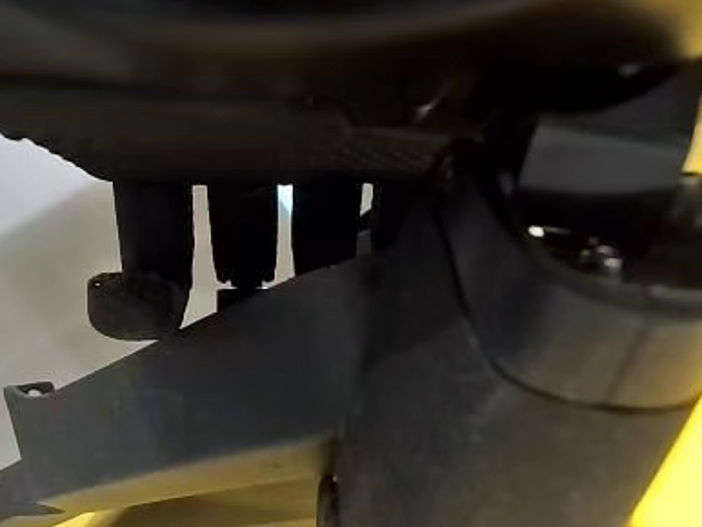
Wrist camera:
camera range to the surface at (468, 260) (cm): 6.3
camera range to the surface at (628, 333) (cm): 5.8
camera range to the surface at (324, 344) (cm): 8.2
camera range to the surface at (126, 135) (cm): 6.3
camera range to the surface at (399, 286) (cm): 7.2
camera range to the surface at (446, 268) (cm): 6.5
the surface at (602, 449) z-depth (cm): 6.5
